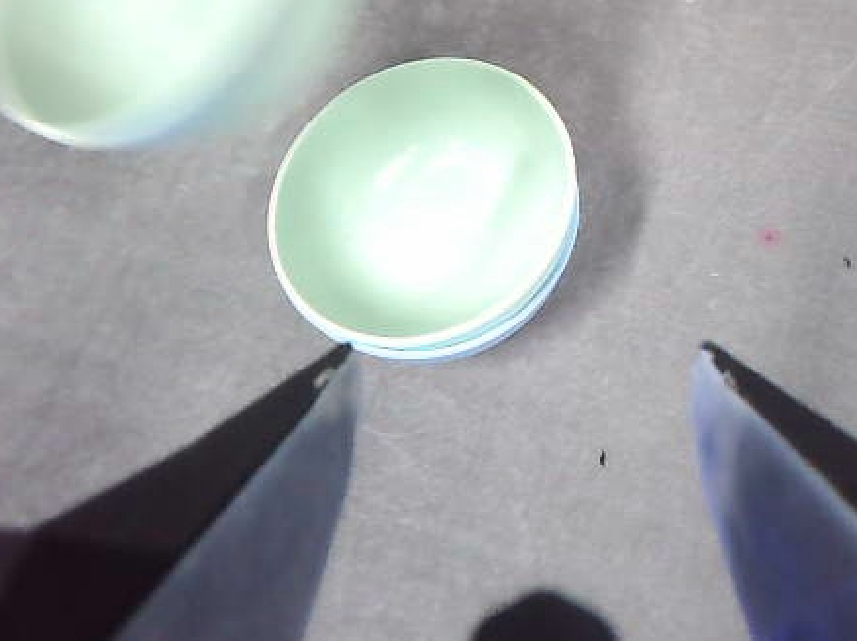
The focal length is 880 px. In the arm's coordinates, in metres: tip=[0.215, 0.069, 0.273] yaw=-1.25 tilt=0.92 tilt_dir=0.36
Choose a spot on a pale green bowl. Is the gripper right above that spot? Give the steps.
Pale green bowl: at (424, 193)
Spot straight below the gripper: (550, 595)
Gap right in the image: about -0.061 m
Gap up in the image: about 0.181 m
Image right, in the arm's axes = (cos(yaw), sin(yaw)) = (cos(-1.25), sin(-1.25)) = (0.315, -0.949)
Image up, in the arm's axes = (-sin(yaw), cos(yaw)) = (0.949, 0.315)
Move = gap right * image right + gap up * image up = -0.061 * (0.315, -0.949) + 0.181 * (0.949, 0.315) = (0.153, 0.115) m
New position = tip + move = (0.215, 0.069) + (0.153, 0.115) = (0.368, 0.184) m
Distance to move = sqrt(0.153^2 + 0.115^2) = 0.191 m
Lined up (within 0.02 m)? 0.191 >= 0.02, so no
